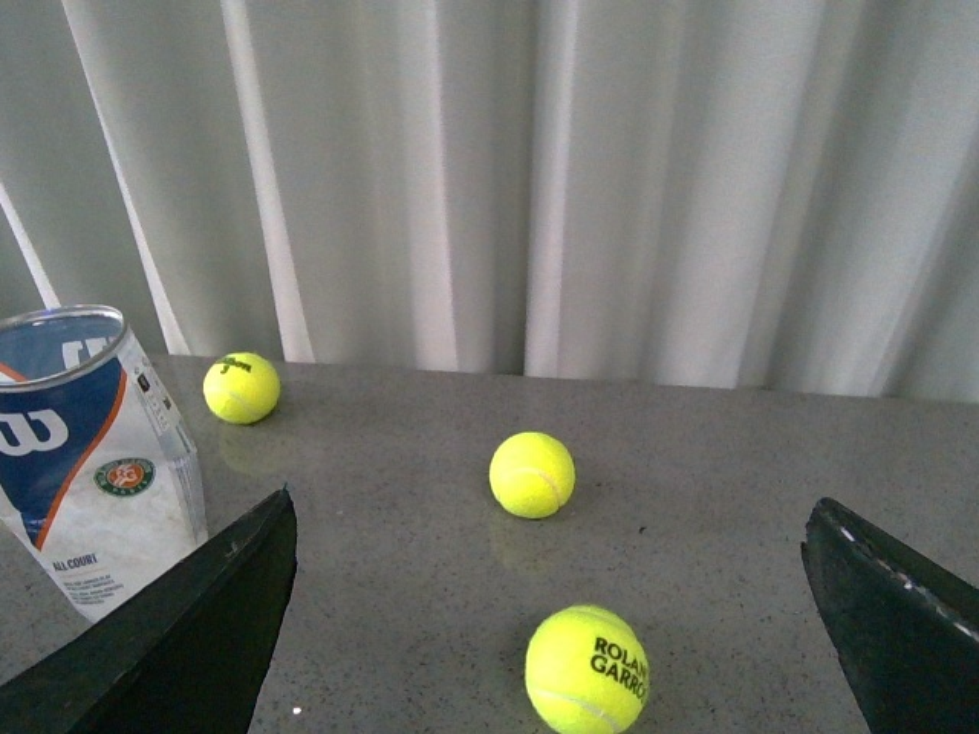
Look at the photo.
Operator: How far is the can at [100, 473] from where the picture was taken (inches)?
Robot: 11.8 in
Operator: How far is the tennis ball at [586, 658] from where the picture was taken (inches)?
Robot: 12.1 in
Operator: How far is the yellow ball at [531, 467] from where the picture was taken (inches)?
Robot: 18.1 in
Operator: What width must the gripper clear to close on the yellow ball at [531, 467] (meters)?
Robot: 0.066 m
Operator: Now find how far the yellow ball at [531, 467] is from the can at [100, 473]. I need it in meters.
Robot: 0.276 m
